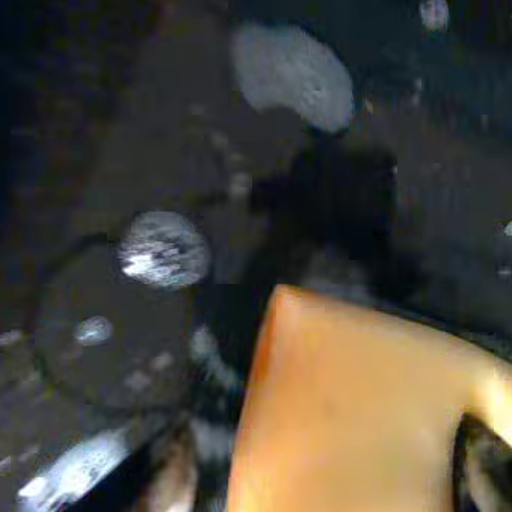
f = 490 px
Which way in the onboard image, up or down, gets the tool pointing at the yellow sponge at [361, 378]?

The answer is up.

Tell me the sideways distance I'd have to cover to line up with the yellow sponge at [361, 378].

I'd say 0.3 in right.

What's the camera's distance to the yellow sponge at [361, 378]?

It's about 3.3 in away.

